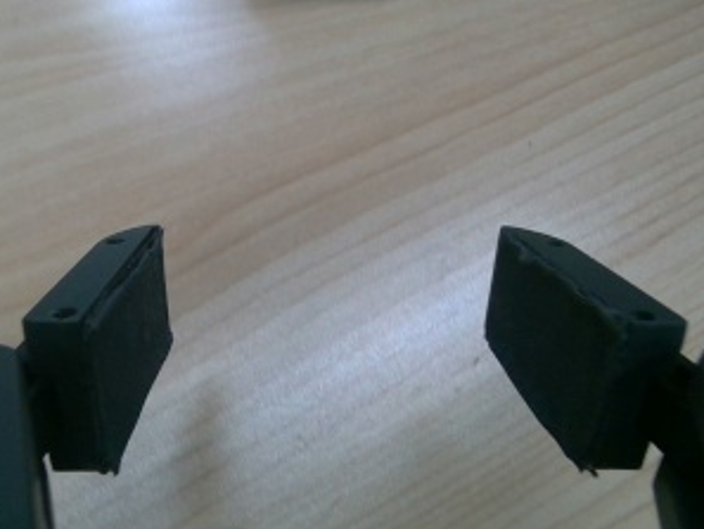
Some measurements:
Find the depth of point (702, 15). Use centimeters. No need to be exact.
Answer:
23 centimeters from the camera.
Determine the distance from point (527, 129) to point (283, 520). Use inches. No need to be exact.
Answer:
It's about 6 inches.
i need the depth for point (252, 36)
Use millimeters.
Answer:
Point (252, 36) sits about 202 millimeters away.
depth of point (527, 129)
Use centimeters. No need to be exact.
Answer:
19 centimeters.
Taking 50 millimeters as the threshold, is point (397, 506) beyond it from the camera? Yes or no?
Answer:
yes
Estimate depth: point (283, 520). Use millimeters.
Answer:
112 millimeters or so.
